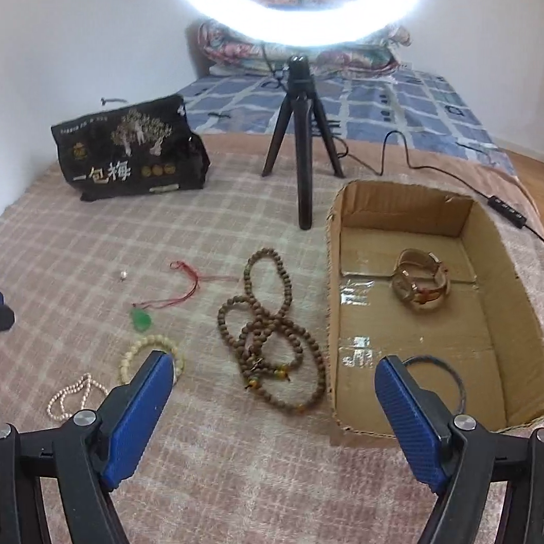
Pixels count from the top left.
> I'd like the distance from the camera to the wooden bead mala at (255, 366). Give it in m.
0.249 meters, roughly.
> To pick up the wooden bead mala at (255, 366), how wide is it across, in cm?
6.0 centimeters, roughly.
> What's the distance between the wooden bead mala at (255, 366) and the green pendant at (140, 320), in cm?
I get 12.5 centimeters.
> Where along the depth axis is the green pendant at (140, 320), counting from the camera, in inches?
About 11.4 inches.
